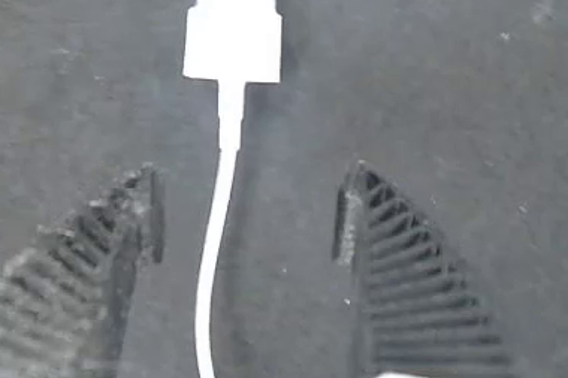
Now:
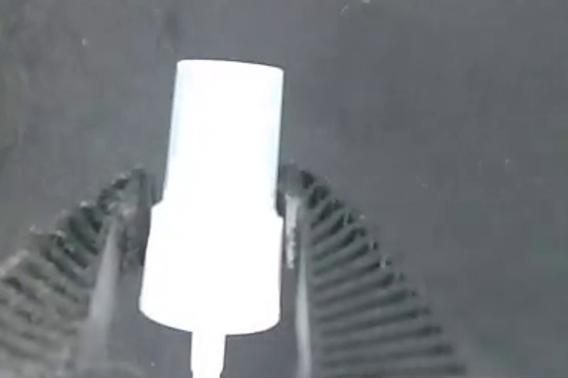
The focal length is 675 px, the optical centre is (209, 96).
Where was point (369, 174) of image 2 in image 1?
[496, 211]
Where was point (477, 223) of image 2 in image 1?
out of view
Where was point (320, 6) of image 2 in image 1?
[464, 34]
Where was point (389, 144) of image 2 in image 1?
[519, 182]
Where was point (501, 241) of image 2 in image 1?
out of view
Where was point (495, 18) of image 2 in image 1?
out of view
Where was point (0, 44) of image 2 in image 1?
[133, 50]
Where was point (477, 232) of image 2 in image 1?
out of view
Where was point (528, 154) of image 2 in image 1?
out of view
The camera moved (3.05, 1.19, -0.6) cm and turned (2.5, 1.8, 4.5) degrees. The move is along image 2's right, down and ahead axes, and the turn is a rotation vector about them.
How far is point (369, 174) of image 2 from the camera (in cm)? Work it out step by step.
Same point in image 1: (496, 211)
Lens distortion: small
Without the rotation = (496, 211) rotated by (-2.5, -1.8, -4.5) degrees = (483, 218)
Parallax in x = 483 - 369 = 114 px
Pixels from centre = 483 - 209 = 274 px
Depth = (focal length × move right - pixels from centre × move ahead) / parallax = (675 × 3.05 - 274 × (-0.6)) / 114 = (2058.75 - (-164.4)) / 114 = 2223.15 / 114 = 19.5 cm
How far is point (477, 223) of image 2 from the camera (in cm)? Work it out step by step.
Same point in image 1: out of view, so can't triangulate
Estimated depth ≈ 20.5 cm
